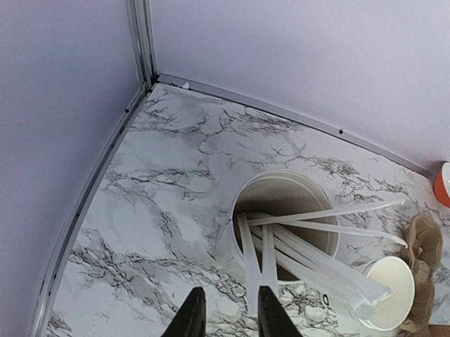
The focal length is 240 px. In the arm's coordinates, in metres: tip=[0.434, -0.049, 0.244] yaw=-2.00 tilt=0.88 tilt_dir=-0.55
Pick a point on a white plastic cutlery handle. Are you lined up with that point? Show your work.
White plastic cutlery handle: pixel (370, 206)
Going straight down, the gripper lands at: (208, 283)
Error right in the image ≈ 0.297 m
Error up in the image ≈ 0.112 m
Image right, in the arm's axes = (cos(yaw), sin(yaw)) = (cos(-2.00), sin(-2.00)) = (-0.416, -0.909)
Image up, in the arm's axes = (-sin(yaw), cos(yaw)) = (0.909, -0.416)
Move = error right × image right + error up × image up = 0.297 × (-0.416, -0.909) + 0.112 × (0.909, -0.416) = (-0.022, -0.317) m
Target = tip + move = (0.434, -0.049) + (-0.022, -0.317) = (0.412, -0.366) m
Distance to move = √((-0.022)² + (-0.317)²) = 0.318 m
Lined up (within 0.02 m)? 0.318 ≥ 0.02, so no
